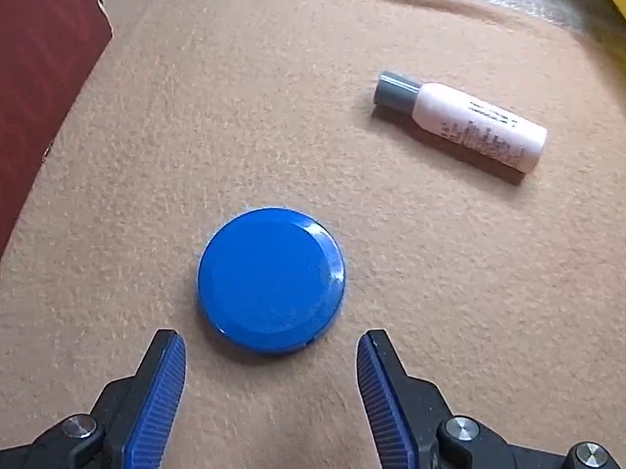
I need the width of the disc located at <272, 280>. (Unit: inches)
About 1.9 in across.
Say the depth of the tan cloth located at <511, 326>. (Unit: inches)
That's 5.7 in.
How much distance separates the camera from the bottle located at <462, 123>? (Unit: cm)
15.9 cm, roughly.
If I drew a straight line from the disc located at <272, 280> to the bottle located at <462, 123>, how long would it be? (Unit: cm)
Estimated: 9.3 cm.
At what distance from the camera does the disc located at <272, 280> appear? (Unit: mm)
Around 147 mm.
